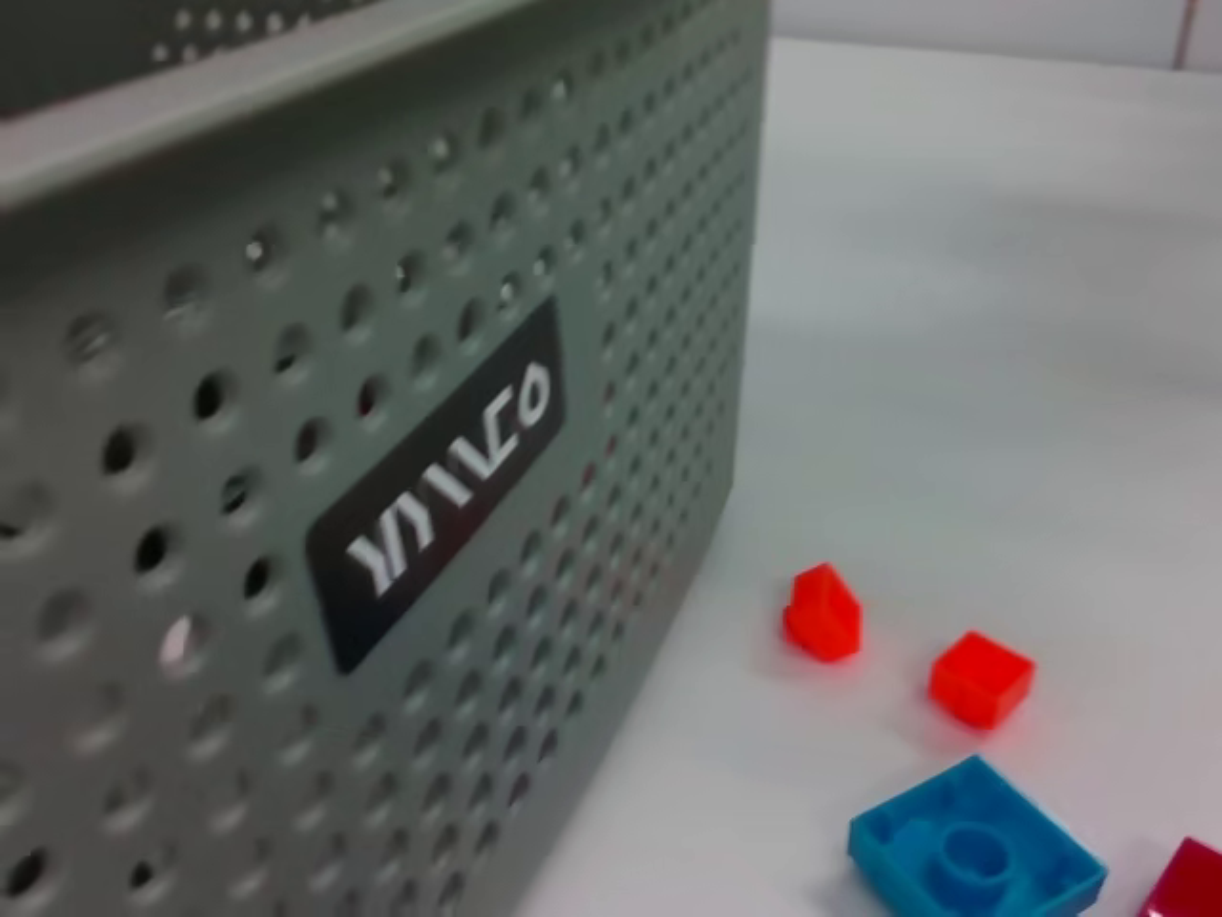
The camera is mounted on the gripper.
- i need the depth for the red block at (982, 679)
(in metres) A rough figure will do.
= 0.24
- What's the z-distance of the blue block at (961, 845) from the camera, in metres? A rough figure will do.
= 0.21
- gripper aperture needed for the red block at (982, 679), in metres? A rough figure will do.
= 0.02
